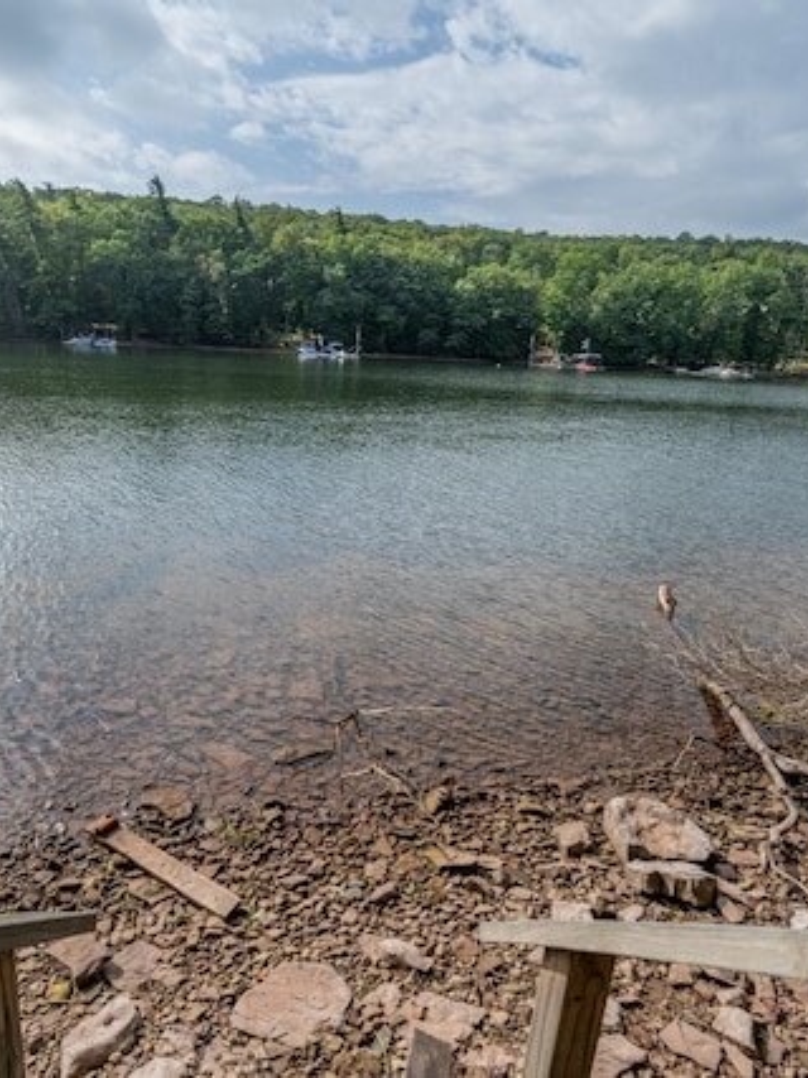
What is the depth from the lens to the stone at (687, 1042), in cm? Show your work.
Edges: (661, 1029), (723, 1060)
Real span across the view ≈ 38.3 cm
Span in the image = √((723 − 661)² + (1060 − 1029)²) = 69 px
Focal length ≈ 720 px
Distance = focal length × real span / span in the image = 720 × 38.3 / 69 = 399.7 cm
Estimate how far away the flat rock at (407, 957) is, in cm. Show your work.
Edges: (374, 945), (433, 963)
Real span across the view ≈ 40.1 cm
Span in the image = √((433 − 374)² + (963 − 945)²) = 62 px
Distance = focal length × real span / span in the image = 720 × 40.1 / 62 = 465.7 cm
